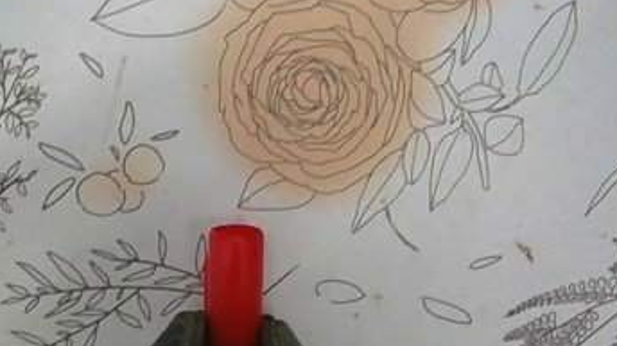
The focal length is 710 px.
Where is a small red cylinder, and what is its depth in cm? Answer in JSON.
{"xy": [235, 275], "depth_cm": 13.6}
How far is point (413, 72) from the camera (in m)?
0.142
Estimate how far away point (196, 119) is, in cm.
14.1
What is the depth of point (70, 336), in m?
0.149
